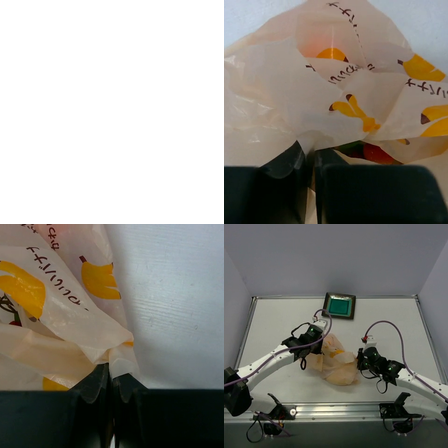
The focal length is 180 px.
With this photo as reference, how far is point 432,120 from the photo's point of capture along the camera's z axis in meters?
0.15

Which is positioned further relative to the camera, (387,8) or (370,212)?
(387,8)

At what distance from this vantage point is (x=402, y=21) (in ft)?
0.80

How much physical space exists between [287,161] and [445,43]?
0.26 meters

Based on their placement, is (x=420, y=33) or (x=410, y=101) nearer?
(x=410, y=101)

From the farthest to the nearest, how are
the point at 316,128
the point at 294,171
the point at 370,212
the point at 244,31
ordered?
the point at 244,31, the point at 316,128, the point at 294,171, the point at 370,212

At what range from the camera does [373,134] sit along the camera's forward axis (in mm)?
138

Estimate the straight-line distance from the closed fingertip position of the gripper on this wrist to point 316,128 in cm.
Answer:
2.1

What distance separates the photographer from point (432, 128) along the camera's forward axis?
0.479 ft

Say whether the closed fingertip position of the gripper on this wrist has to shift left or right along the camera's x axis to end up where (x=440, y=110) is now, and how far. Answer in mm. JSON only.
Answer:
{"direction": "right", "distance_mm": 102}

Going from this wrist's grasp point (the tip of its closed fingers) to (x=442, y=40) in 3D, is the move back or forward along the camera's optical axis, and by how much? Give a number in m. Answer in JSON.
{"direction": "forward", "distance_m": 0.104}

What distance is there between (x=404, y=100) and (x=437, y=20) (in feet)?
0.53

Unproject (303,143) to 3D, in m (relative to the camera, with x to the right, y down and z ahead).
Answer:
(-0.020, 0.019, 0.109)

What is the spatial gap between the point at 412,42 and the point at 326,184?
26.1 centimetres

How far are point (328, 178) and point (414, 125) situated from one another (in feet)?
0.41

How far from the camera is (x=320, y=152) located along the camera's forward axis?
0.321ft

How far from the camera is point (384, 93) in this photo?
0.508ft

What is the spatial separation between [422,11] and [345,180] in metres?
0.28

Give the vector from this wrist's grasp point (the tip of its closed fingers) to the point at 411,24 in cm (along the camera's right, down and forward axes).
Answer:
(11.5, -13.2, 9.7)

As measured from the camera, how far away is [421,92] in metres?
0.16

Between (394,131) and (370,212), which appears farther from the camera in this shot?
(394,131)

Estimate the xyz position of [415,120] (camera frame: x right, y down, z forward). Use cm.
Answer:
(6.1, 0.6, 14.6)

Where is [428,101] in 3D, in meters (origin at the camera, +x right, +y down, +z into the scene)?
(0.075, -0.009, 0.155)

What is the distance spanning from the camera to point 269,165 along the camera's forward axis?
0.08 m

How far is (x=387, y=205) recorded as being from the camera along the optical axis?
3.1 centimetres

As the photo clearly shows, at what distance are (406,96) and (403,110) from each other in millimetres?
14

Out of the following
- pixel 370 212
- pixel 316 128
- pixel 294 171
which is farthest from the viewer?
pixel 316 128
